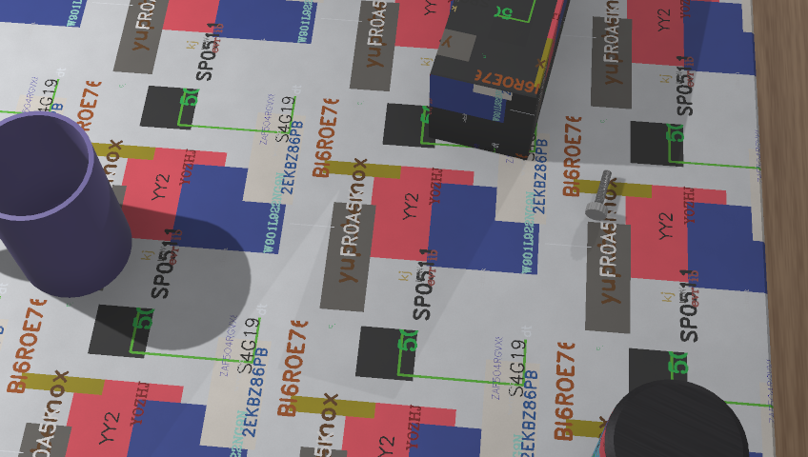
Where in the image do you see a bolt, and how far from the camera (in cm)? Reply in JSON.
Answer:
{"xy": [597, 206], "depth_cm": 78.6}

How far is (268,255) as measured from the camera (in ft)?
2.582

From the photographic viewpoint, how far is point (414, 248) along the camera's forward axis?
31.04 inches

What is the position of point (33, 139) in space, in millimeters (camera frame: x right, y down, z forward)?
(-227, -55, 734)

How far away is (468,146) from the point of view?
32.39 inches

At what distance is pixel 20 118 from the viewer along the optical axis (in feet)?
2.336

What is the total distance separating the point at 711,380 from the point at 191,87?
16.02 inches

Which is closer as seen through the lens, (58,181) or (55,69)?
(58,181)

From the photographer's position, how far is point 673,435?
615 mm

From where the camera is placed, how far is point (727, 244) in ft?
2.586

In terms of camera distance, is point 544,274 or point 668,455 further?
point 544,274

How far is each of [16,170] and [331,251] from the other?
0.671 feet

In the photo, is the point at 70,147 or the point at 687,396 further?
the point at 70,147

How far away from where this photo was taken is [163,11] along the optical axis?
2.885ft

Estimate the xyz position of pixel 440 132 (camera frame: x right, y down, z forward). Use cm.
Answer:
(2.5, -6.5, 81.8)

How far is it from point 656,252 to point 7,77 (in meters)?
0.470

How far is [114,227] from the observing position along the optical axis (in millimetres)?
749

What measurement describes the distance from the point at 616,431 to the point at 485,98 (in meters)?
0.247
